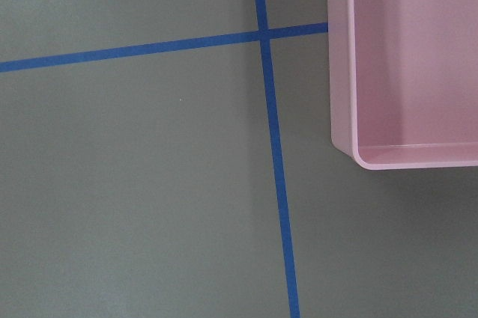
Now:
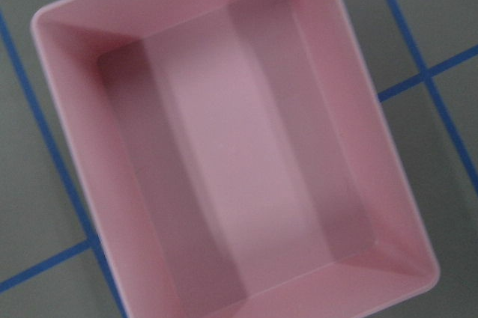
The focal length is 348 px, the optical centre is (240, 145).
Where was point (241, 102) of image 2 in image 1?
out of view
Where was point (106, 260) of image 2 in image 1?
[270, 58]
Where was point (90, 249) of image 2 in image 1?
[257, 42]
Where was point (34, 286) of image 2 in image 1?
[188, 60]
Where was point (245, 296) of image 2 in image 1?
[397, 144]
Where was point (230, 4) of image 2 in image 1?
out of view
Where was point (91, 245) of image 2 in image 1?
[260, 39]
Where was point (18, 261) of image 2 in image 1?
[180, 28]
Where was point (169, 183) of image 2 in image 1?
[365, 1]
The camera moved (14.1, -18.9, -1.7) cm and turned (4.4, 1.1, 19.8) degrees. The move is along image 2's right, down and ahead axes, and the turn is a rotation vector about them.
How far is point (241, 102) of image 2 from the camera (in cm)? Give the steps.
Same point in image 1: out of view, so can't triangulate
Estimated depth ~ 37.7 cm
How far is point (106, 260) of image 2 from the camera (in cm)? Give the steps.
Same point in image 1: (270, 58)
Lens distortion: small
With the camera's turn undone = (270, 58) rotated by (-4.4, -1.1, -19.8) degrees = (237, 82)
Disparity in y = 82 - 260 = -178 px
Pixels from centre = 82 - 145 = -63 px
Depth = (focal length * move down - pixels from centre * move ahead) / disparity = (348 * (-18.9) - (-63) * (-1.7)) / (-178) = (-6577.2 - 107.1) / (-178) = -6684.3 / (-178) = 37.6 cm
